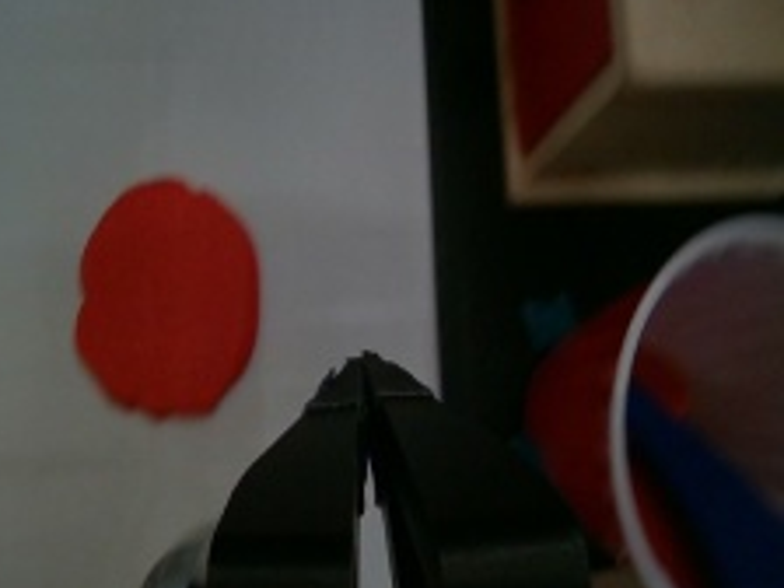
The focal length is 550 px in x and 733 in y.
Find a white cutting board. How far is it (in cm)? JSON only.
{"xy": [29, 82], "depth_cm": 25.8}
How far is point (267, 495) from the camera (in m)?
0.08
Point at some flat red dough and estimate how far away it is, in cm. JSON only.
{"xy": [169, 299], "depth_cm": 24.7}
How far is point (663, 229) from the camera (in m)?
0.28
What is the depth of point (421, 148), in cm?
27.1
